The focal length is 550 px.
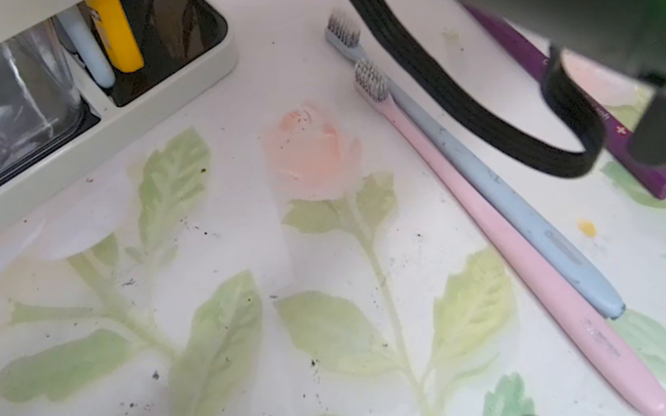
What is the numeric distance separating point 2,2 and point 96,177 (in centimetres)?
9.3

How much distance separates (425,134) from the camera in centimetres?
26.8

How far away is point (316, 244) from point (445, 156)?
7.5cm

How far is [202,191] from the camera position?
245 mm

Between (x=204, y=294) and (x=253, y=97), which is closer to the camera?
(x=204, y=294)

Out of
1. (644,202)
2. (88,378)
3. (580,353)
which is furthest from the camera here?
(644,202)

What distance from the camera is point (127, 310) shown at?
0.723 feet

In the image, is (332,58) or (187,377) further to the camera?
(332,58)

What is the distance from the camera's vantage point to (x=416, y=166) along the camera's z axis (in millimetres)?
261

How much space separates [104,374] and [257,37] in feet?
0.54

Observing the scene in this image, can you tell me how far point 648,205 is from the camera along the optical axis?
0.863 ft

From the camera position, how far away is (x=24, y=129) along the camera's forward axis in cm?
22.7

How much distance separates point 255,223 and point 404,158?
0.07m

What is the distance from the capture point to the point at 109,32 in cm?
22.7

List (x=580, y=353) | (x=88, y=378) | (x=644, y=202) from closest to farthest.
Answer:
(x=88, y=378)
(x=580, y=353)
(x=644, y=202)

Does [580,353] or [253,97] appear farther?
[253,97]

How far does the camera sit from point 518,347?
22.8 centimetres

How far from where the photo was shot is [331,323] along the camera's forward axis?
225mm

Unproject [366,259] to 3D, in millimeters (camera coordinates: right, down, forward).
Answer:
(14, 19, 238)

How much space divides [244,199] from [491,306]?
0.11 m

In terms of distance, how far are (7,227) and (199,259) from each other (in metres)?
0.08

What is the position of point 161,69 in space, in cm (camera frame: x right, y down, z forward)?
(-7.9, -6.1, 25.3)

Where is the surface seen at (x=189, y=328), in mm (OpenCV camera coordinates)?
(-55, 42, 220)
